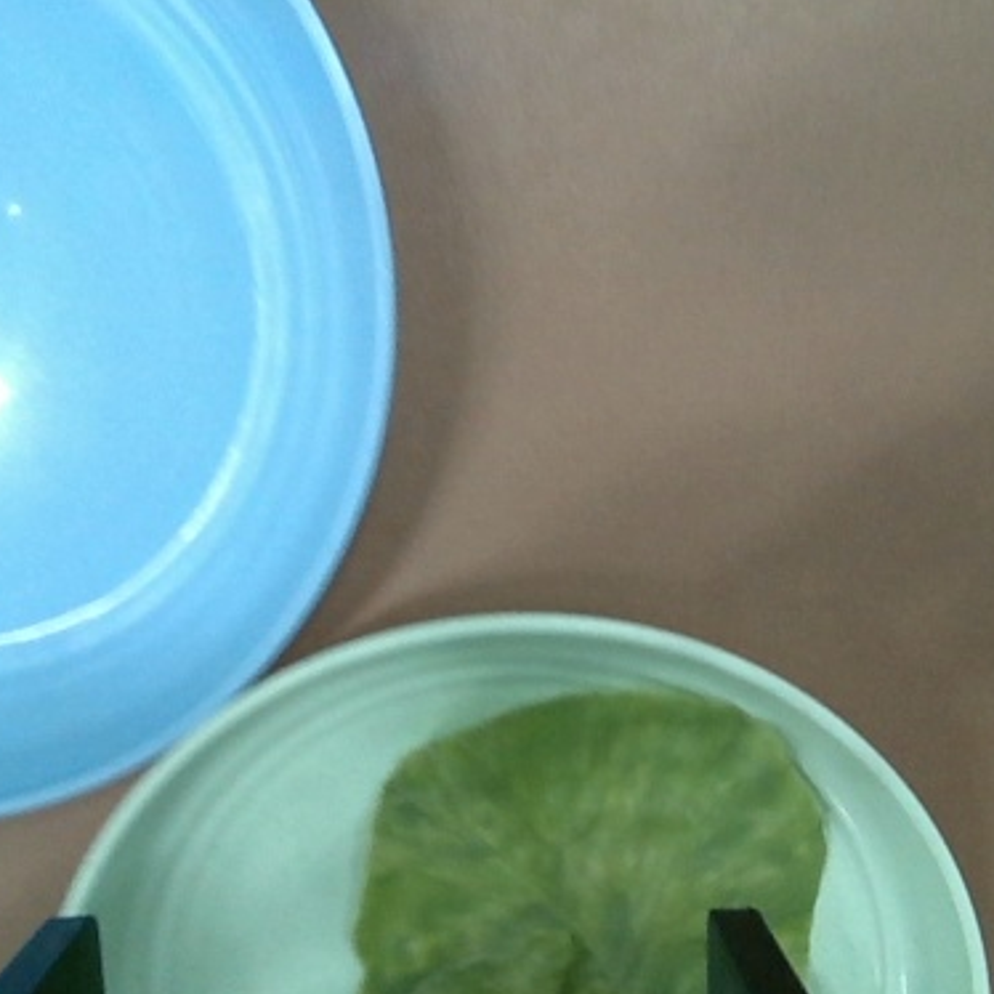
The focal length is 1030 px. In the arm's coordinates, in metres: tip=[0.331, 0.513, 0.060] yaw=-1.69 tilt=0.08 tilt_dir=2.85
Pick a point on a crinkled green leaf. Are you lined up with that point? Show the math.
Crinkled green leaf: pixel (556, 846)
Spot straight below the gripper: (424, 803)
Gap right in the picture: about 0.026 m
Gap up in the picture: about -0.011 m
Picture right, in the arm's axes = (cos(yaw), sin(yaw)) = (cos(-1.69), sin(-1.69)) = (-0.119, -0.993)
Picture up, in the arm's axes = (-sin(yaw), cos(yaw)) = (0.993, -0.119)
Move = gap right * picture right + gap up * picture up = 0.026 * (-0.119, -0.993) + (-0.011) * (0.993, -0.119) = (-0.014, -0.025) m
New position = tip + move = (0.331, 0.513) + (-0.014, -0.025) = (0.317, 0.488) m
Length of the move = sqrt((-0.014)^2 + (-0.025)^2) = 0.029 m
Lined up (within 0.02 m)? 0.029 >= 0.02, so no
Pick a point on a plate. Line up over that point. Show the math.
Plate: pixel (6, 256)
Spot straight below the gripper: (424, 803)
Gap right in the picture: about -0.078 m
Gap up in the picture: about 0.108 m
Picture right, in the arm's axes = (cos(yaw), sin(yaw)) = (cos(-1.69), sin(-1.69)) = (-0.119, -0.993)
Picture up, in the arm's axes = (-sin(yaw), cos(yaw)) = (0.993, -0.119)
Move = gap right * picture right + gap up * picture up = -0.078 * (-0.119, -0.993) + 0.108 * (0.993, -0.119) = (0.117, 0.065) m
New position = tip + move = (0.331, 0.513) + (0.117, 0.065) = (0.448, 0.578) m
Length of the move = sqrt(0.117^2 + 0.065^2) = 0.134 m
Lined up already (within 0.02 m)? 0.134 >= 0.02, so no
